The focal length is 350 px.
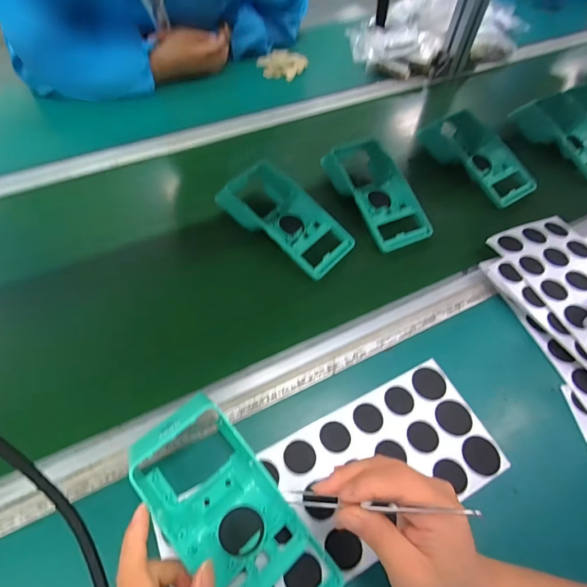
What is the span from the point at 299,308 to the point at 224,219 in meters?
0.16

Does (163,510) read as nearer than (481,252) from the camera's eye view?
Yes

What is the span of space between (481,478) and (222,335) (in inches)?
13.25

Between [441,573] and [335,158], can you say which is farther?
[335,158]

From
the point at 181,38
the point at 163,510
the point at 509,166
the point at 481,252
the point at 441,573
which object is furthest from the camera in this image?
the point at 181,38

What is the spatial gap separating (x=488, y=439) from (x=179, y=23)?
32.87 inches

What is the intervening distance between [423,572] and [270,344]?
0.31 metres

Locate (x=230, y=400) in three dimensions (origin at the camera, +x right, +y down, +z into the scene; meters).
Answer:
(-0.062, 0.106, 0.347)

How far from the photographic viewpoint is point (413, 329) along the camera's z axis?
398mm

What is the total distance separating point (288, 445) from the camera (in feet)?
1.07

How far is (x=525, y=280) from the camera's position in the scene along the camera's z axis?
414 mm

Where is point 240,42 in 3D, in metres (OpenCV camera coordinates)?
(-0.110, -0.517, 0.723)

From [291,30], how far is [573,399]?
850 mm

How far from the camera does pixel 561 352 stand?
1.236 feet

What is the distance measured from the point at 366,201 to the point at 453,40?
0.46 m

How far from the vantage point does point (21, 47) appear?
0.59 m

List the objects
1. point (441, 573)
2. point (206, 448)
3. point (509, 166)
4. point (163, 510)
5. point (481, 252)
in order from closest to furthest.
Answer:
point (441, 573), point (163, 510), point (206, 448), point (481, 252), point (509, 166)

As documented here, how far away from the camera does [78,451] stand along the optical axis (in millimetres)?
322

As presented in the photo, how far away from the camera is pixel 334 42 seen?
2.629 ft

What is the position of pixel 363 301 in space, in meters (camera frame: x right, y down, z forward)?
(0.094, 0.010, 0.471)

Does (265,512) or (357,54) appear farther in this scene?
(357,54)

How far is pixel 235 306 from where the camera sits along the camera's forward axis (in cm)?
48.7

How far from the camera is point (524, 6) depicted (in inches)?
41.50
